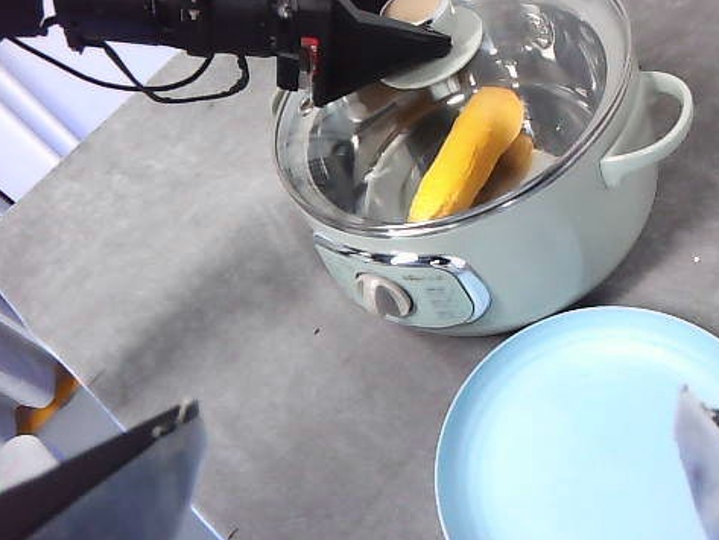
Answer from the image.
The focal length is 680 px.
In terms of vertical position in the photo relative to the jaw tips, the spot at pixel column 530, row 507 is further down.
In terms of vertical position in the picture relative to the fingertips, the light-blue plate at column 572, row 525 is further down.
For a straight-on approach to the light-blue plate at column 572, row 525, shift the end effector 7 centimetres right and 20 centimetres down.
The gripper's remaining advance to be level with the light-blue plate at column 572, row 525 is 20 centimetres.
